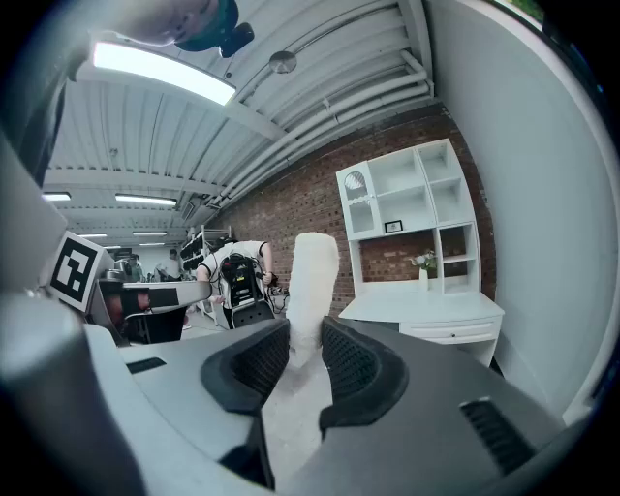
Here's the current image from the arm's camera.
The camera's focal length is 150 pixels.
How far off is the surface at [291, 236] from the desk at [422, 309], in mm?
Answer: Approx. 1680 mm.
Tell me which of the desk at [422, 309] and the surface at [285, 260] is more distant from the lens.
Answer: The surface at [285, 260].
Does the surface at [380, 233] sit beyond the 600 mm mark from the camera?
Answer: Yes.
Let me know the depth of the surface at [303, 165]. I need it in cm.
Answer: Approx. 189.3 cm.
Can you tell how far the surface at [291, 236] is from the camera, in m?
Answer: Approx. 2.015 m.
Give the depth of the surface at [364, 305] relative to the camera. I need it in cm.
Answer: Approx. 101.7 cm.
